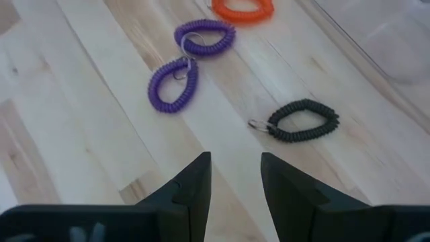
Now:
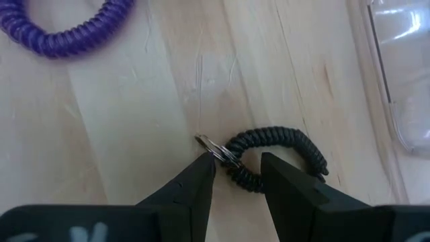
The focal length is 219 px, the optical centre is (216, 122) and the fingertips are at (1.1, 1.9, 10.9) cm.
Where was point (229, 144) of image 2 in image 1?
[269, 121]
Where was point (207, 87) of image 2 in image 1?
[247, 98]
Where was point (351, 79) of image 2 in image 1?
[333, 55]
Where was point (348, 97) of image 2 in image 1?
[335, 66]
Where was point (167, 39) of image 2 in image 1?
[219, 85]
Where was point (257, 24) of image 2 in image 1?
[262, 56]
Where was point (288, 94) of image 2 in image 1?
[293, 82]
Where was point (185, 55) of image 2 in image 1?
[229, 88]
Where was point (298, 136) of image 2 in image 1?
[307, 102]
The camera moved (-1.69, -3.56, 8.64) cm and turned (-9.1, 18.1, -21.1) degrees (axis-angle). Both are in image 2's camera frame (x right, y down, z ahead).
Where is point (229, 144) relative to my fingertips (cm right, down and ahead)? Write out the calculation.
Same point in image 1: (269, 121)
Lens distortion: small
Corrected for the turn = (269, 121) rotated by (9.1, -18.1, 21.1) degrees = (204, 93)
Parallax in y = 93 - 144 = -51 px
Pixels from centre = 93 - 122 = -29 px
Depth = (focal length * move down - pixels from centre * move ahead) / parallax = (219 * (-3.56) - (-29) * 8.64) / (-51) = (-779.64 - (-250.56)) / (-51) = -529.08 / (-51) = 10.4 cm
Right of the camera = (x - centre x) * depth / focal length = (229 - 216) * 10.4 / 219 = 0.6 cm
Down from the camera = (y - centre y) * depth / focal length = (144 - 122) * 10.4 / 219 = 1.0 cm
Offset = (right, down, depth) - fingertips = (0.6, 1.0, 10.4) - (1.1, 1.9, 10.9) = (-0.5, -0.9, -0.5) cm
Between the fingers? yes
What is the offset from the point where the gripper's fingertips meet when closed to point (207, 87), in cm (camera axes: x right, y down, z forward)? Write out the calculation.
Same point in image 1: (247, 98)
Lens distortion: small
Corrected for the turn = (247, 98) rotated by (9.1, -18.1, 21.1) degrees = (192, 63)
Parallax in y = 63 - 87 = -24 px
Pixels from centre = 63 - 122 = -59 px
Depth = (focal length * move down - pixels from centre * move ahead) / parallax = (219 * (-3.56) - (-59) * 8.64) / (-24) = (-779.64 - (-509.76)) / (-24) = -269.88 / (-24) = 11.2 cm
Right of the camera = (x - centre x) * depth / focal length = (207 - 216) * 11.2 / 219 = -0.5 cm
Down from the camera = (y - centre y) * depth / focal length = (87 - 122) * 11.2 / 219 = -1.8 cm
Offset = (right, down, depth) - fingertips = (-0.5, -1.8, 11.2) - (1.1, 1.9, 10.9) = (-1.6, -3.7, 0.3) cm
Between the fingers? no
